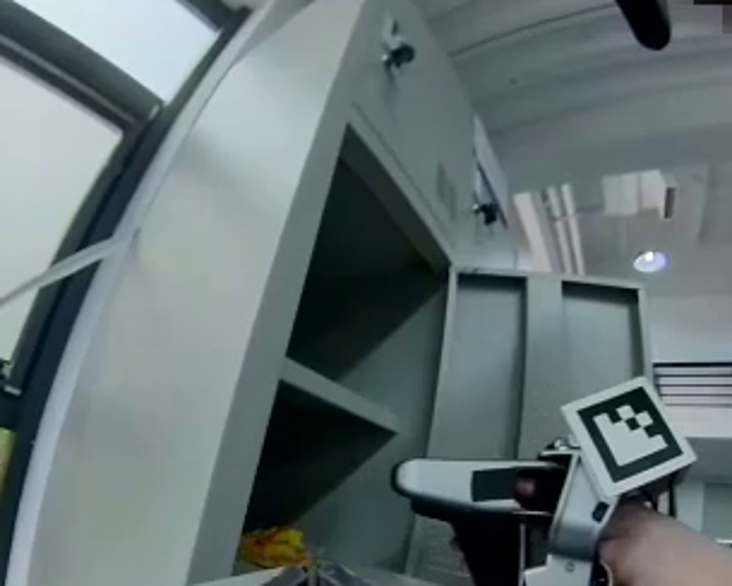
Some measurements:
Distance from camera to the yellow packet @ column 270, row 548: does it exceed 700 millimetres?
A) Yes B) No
B

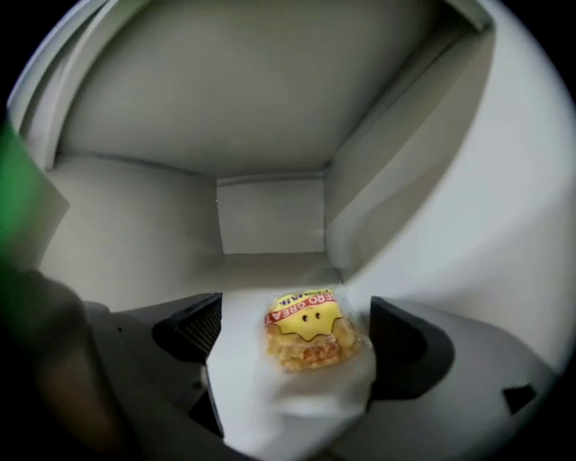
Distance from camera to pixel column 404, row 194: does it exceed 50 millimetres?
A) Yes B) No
A

